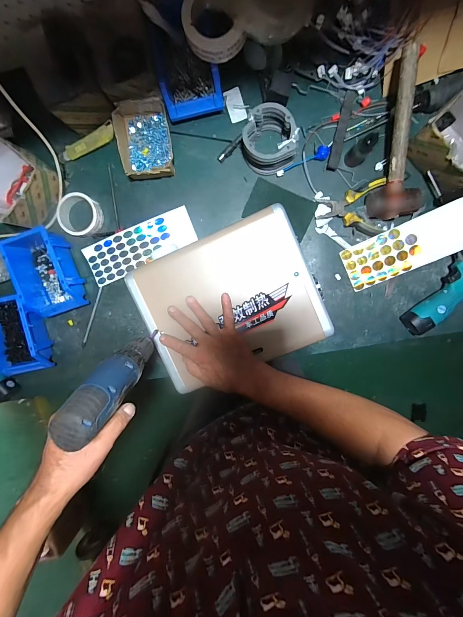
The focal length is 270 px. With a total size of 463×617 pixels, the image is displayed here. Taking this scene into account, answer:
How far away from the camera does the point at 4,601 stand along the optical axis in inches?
10.54

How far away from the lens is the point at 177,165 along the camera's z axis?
611 mm

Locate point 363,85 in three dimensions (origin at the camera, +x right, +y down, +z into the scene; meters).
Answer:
(0.263, -0.443, 0.541)

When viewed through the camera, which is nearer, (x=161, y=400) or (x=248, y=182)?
(x=248, y=182)

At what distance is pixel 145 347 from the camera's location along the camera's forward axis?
1.404 feet

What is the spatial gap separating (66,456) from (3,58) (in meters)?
0.775

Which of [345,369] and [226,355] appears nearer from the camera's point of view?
[226,355]

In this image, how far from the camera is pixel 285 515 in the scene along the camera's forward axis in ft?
0.702

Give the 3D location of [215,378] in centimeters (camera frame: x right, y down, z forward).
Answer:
(-2.7, 11.8, 46.4)

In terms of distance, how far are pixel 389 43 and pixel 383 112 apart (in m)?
0.108

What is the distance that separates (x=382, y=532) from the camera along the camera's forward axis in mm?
201

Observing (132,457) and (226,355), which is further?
(132,457)

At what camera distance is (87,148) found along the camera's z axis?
0.605m

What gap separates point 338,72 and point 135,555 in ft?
2.653

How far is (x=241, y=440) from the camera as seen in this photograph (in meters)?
0.346

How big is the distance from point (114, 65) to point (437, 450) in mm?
878

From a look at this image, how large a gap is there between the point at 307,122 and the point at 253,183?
0.537ft

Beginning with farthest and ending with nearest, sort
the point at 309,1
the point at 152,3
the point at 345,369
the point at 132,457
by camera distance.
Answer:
1. the point at 132,457
2. the point at 345,369
3. the point at 152,3
4. the point at 309,1

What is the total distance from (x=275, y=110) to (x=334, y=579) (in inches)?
25.14

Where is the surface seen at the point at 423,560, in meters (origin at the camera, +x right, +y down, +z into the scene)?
(0.126, 0.166, 0.180)

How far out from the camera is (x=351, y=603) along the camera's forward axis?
0.156 meters

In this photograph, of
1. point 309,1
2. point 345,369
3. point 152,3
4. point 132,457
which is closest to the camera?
point 309,1

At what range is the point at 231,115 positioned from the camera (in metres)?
0.582
